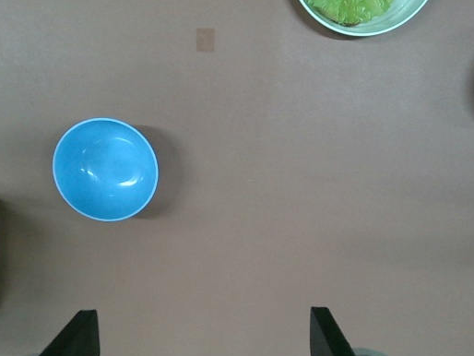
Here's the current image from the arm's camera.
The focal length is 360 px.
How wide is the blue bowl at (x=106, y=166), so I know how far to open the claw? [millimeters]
I'd say 134 millimetres.
